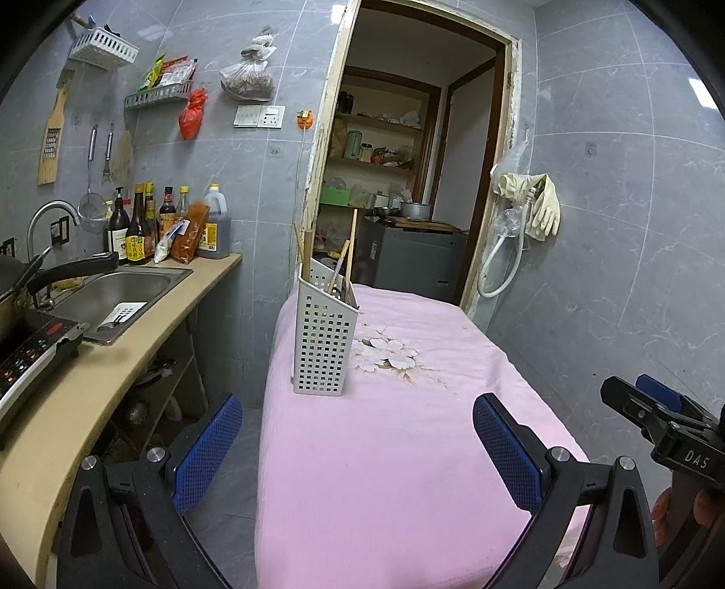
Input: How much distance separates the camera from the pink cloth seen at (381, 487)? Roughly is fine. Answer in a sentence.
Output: From the lens, the pink cloth seen at (381, 487) is about 26 centimeters away.
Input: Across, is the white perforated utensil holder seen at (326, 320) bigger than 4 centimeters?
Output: Yes
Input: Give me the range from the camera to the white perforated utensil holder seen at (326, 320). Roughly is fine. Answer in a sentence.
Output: The camera is separated from the white perforated utensil holder seen at (326, 320) by 33 centimeters.
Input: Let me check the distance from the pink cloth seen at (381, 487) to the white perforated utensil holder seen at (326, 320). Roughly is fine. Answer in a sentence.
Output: The real-world distance between the pink cloth seen at (381, 487) and the white perforated utensil holder seen at (326, 320) is approximately 20 centimeters.
